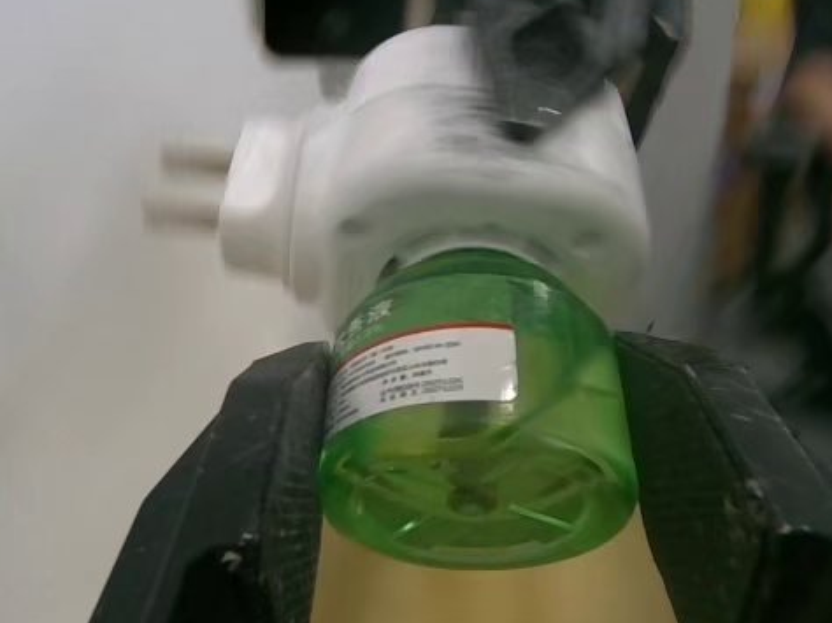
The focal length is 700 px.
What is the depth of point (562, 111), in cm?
10.2
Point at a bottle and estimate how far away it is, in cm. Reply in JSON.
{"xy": [478, 450], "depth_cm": 8.0}
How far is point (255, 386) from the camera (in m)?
0.08
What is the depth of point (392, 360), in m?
0.08
